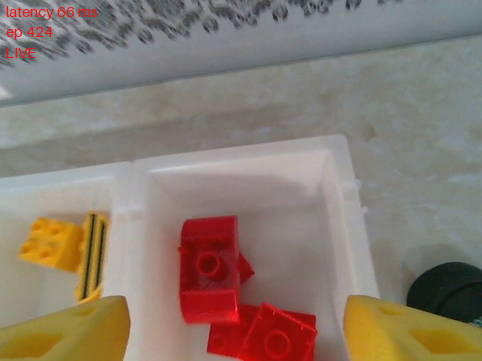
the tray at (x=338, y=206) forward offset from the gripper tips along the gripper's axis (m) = 0.072
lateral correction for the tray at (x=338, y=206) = right
